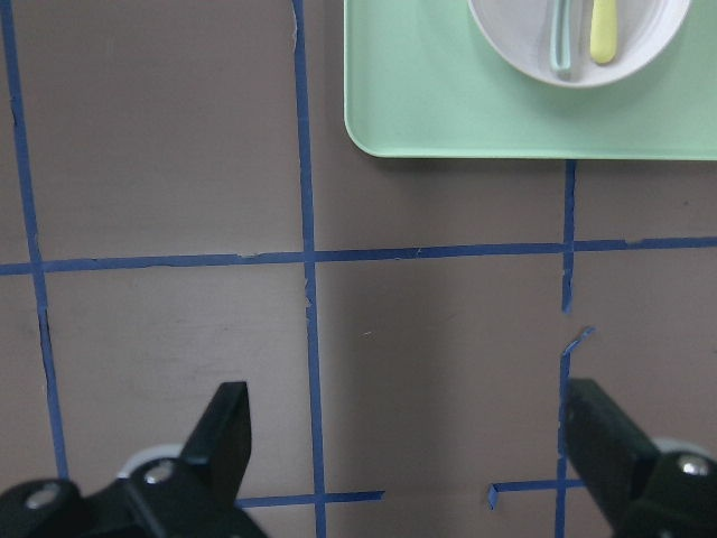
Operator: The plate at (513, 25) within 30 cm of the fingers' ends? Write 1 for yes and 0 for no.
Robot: 0
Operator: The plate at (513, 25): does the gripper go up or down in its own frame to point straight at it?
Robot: up
